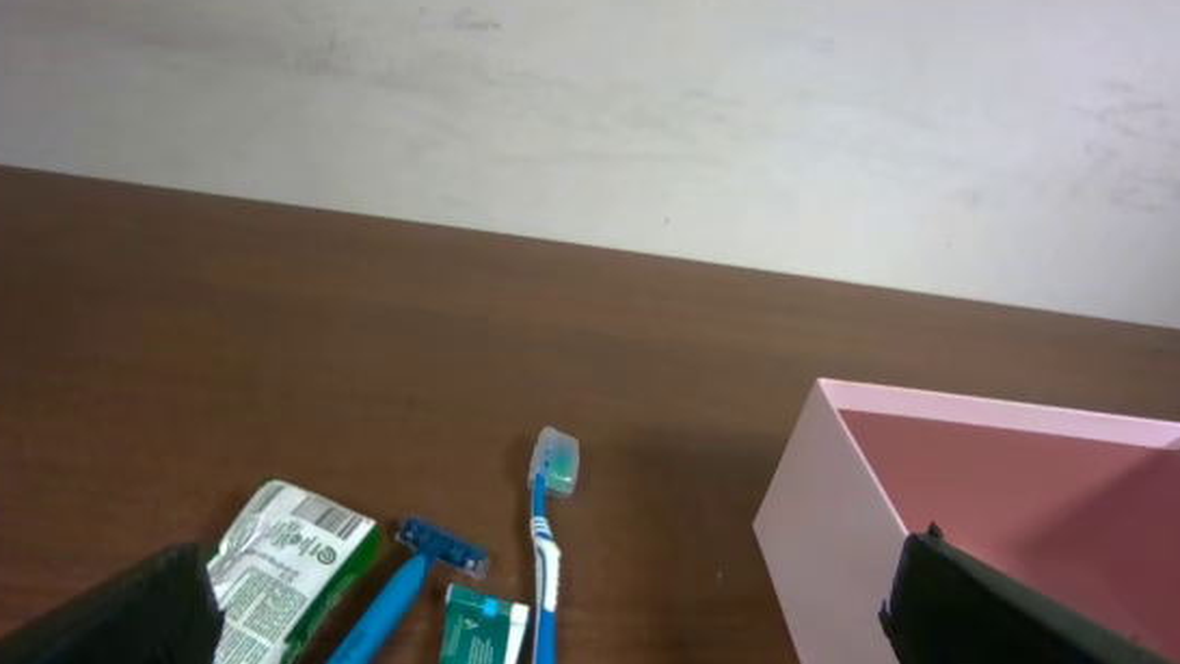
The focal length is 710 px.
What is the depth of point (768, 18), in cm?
54.2
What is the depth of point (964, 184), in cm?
61.6
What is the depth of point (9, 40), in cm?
53.8
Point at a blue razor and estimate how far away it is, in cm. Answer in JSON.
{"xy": [439, 546], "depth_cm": 30.0}
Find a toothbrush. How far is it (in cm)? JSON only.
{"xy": [554, 463], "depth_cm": 35.3}
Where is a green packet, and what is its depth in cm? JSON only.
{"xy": [487, 619], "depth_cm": 27.3}
